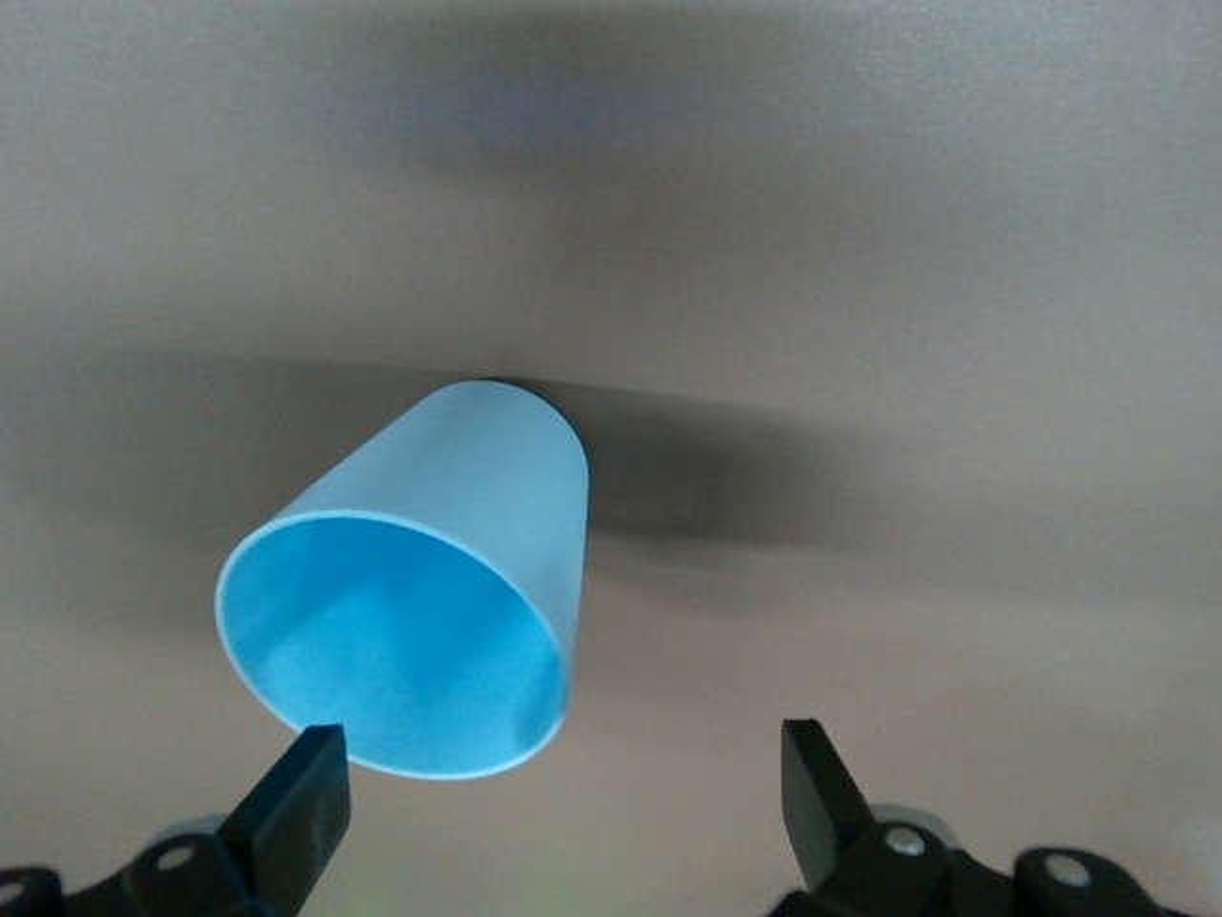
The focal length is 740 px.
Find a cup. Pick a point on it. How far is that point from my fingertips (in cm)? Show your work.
Where the fingertips would meet: at (567, 730), depth ~ 16.4 cm
Cup: at (401, 610), depth ~ 21.2 cm
Ahead = object depth - fingertip depth = 21.2 - 16.4 = 4.8 cm
Right of the fingertips ~ -5.1 cm
Down from the fingertips ~ -1.7 cm
Distance = sqrt(ahead**2 + right**2 + down**2) = sqrt(4.8**2 + (-5.1)**2 + (-1.7)**2) = 7.2 cm
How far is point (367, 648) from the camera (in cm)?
19.8
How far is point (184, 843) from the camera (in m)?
0.106
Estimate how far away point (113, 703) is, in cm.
32.7
